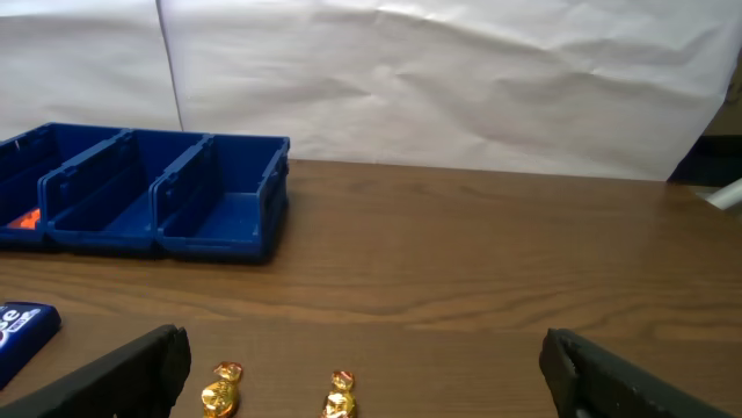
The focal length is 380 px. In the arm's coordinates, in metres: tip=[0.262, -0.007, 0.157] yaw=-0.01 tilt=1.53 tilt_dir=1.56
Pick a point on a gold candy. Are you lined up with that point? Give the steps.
Gold candy: pixel (220, 395)
Spot straight below the gripper: below the picture
Error right in the picture: about -0.088 m
Error up in the picture: about 0.076 m
Picture right, in the arm's axes = (cos(yaw), sin(yaw)) = (cos(-0.01), sin(-0.01)) = (1.000, -0.010)
Picture up, in the arm's axes = (-sin(yaw), cos(yaw)) = (0.010, 1.000)
Move = error right * picture right + error up * picture up = -0.088 * (1.000, -0.010) + 0.076 * (0.010, 1.000) = (-0.087, 0.077) m
Goal = tip + move = (0.262, -0.007) + (-0.087, 0.077) = (0.175, 0.070) m
Length of the move = sqrt((-0.087)^2 + 0.077^2) = 0.116 m
Lined up (within 0.02 m)? 0.116 >= 0.02, so no
